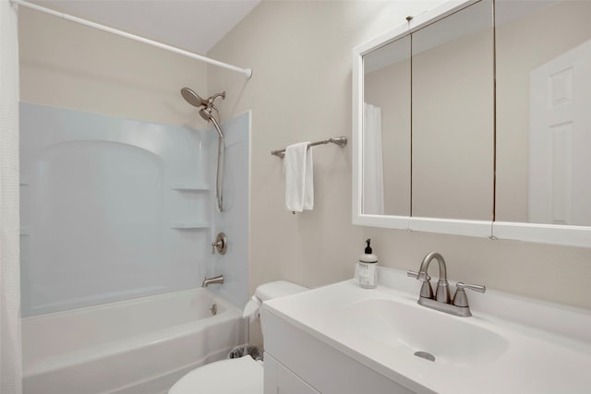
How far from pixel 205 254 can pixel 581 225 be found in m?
2.37

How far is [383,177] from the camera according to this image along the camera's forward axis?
3.61 feet

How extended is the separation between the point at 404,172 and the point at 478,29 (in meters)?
0.47

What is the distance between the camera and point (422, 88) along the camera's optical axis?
3.23 ft

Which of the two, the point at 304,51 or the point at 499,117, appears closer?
the point at 499,117

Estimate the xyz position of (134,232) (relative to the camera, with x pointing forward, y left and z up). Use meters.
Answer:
(2.19, 1.23, -0.27)

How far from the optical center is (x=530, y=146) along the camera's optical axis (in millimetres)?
749

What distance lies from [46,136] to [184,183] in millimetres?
921

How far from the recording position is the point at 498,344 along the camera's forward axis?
28.1 inches

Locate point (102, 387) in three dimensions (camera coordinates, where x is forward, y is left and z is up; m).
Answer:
(1.42, 0.96, -0.94)

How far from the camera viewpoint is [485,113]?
83 cm

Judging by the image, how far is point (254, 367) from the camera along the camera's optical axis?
1.36 metres

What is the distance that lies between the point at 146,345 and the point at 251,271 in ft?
2.31

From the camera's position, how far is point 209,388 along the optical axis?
3.96 ft

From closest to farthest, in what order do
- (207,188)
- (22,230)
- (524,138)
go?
(524,138), (22,230), (207,188)

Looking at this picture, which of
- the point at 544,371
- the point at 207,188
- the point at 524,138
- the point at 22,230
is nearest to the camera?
the point at 544,371

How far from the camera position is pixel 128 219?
217 cm

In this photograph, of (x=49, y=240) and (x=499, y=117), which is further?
(x=49, y=240)

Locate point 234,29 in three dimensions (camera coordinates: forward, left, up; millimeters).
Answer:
(2139, 459, 1249)

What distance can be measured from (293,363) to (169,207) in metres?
1.89

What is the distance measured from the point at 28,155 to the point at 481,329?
252 centimetres

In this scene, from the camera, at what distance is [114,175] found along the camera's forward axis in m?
2.11

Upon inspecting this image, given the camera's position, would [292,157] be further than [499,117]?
Yes
